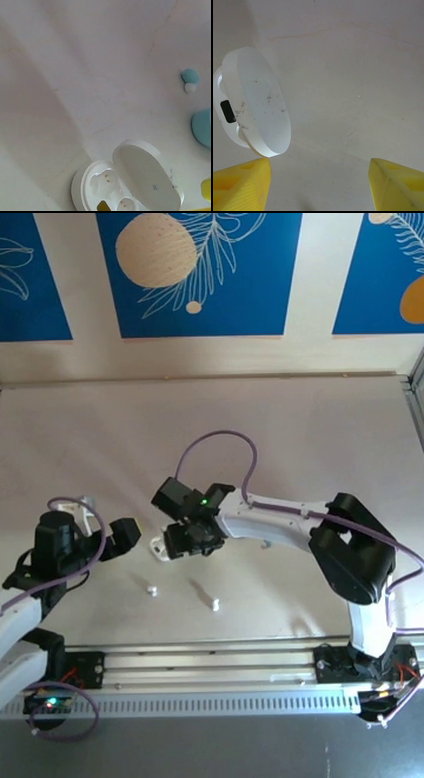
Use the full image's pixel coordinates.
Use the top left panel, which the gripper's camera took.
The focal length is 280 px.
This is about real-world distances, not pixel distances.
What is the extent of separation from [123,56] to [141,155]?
115mm

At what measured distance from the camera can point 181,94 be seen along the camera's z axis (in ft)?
1.025

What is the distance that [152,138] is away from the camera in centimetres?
26.0

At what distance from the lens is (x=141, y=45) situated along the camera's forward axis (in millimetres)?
286

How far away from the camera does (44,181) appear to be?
0.176 m

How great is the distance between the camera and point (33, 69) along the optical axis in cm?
19.1

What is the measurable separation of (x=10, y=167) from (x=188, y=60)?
25.8 centimetres

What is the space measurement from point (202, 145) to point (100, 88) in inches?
6.05

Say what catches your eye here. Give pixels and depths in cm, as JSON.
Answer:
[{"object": "blue bud", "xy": [190, 76], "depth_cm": 31.6}]

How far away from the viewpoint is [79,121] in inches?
8.16

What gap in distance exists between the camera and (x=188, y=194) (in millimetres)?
277

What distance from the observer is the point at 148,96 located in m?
0.271

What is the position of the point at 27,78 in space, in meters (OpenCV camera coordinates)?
(-0.054, -0.018, 0.185)

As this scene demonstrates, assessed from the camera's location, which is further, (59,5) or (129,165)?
(59,5)

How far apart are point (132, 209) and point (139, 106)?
9.6 cm

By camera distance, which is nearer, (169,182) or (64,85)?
(169,182)

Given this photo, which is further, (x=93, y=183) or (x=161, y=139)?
(x=161, y=139)

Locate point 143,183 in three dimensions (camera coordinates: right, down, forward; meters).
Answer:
(0.025, 0.052, 0.187)
